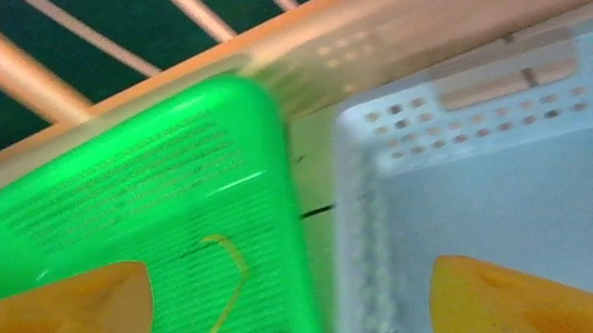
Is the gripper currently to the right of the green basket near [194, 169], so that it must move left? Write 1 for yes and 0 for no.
1
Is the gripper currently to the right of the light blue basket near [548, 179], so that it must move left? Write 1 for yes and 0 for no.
0
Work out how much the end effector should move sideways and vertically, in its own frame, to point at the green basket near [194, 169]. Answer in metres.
0.074 m left and 0.172 m down
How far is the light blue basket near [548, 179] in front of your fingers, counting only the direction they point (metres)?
0.185 m
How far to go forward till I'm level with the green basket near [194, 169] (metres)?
0.292 m
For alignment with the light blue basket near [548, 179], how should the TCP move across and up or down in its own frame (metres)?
0.166 m right and 0.107 m down
